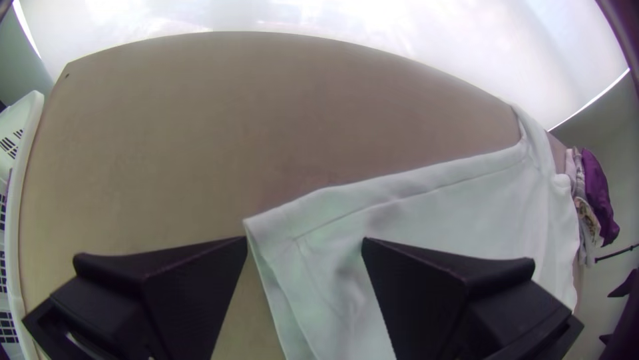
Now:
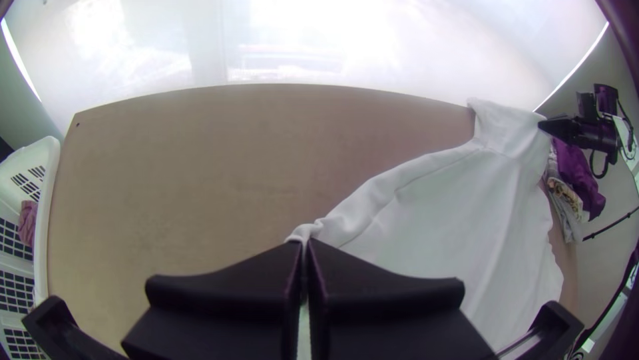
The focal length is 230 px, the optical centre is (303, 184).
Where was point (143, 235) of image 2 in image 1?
[131, 230]
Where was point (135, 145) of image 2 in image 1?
[131, 98]
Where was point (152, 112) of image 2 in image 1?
[160, 57]
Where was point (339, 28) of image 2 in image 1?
out of view
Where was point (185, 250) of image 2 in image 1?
hidden
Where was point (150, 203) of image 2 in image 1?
[144, 182]
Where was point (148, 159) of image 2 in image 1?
[147, 117]
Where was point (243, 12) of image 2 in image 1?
out of view
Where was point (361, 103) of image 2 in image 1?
[429, 81]
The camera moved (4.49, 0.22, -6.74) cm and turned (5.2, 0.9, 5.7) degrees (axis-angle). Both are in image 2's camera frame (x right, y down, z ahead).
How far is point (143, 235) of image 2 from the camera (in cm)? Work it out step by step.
Same point in image 1: (131, 230)
Lens distortion: too large to triangulate
Estimated depth: about 17.4 cm
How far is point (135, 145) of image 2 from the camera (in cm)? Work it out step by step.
Same point in image 1: (131, 98)
Lens distortion: too large to triangulate
Estimated depth: about 20.6 cm
